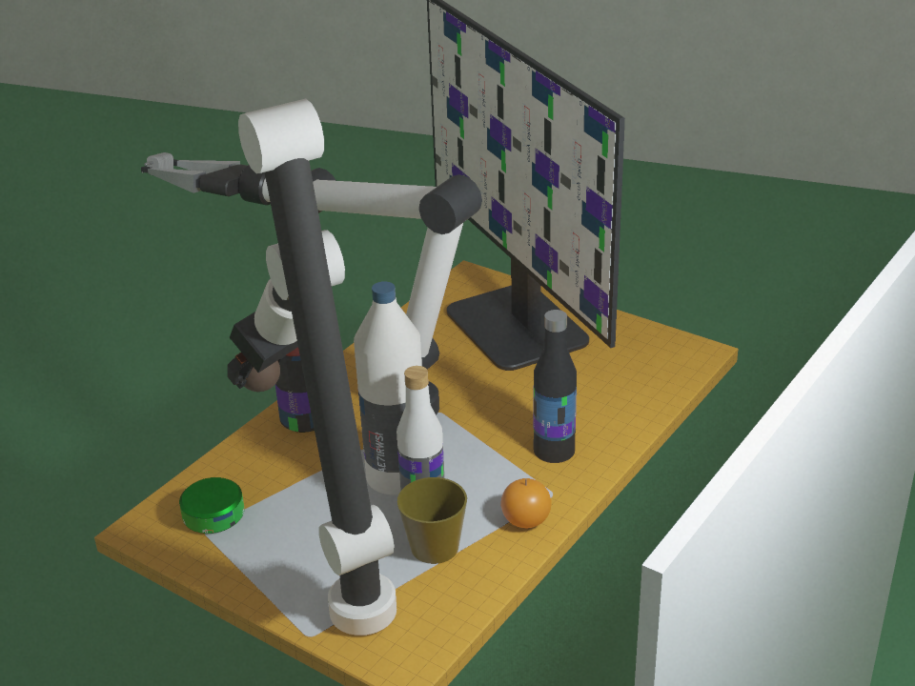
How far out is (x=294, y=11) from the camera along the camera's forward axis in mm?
4233

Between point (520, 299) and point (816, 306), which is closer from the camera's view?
point (520, 299)

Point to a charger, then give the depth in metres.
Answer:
(160,161), 2.035 metres

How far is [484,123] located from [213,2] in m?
2.54

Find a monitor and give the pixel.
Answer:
[528, 187]

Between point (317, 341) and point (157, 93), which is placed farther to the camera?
point (157, 93)

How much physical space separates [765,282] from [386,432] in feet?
6.43

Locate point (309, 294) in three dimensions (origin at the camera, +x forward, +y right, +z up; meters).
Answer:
(1.412, -0.160, 0.052)

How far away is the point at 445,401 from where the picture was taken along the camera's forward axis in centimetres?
200.1

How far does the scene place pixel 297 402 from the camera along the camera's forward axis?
6.263 feet

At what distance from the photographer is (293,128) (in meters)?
1.34

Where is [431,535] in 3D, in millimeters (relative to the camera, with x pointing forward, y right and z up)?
(1662, -33, -246)

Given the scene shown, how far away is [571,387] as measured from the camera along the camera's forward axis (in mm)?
1805

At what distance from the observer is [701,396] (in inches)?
79.44

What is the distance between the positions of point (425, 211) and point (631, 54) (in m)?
2.37

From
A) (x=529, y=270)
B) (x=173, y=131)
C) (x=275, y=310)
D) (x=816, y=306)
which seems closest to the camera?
(x=275, y=310)

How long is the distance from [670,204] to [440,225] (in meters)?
2.24

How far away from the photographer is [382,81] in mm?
4261

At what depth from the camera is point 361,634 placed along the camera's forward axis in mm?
1594
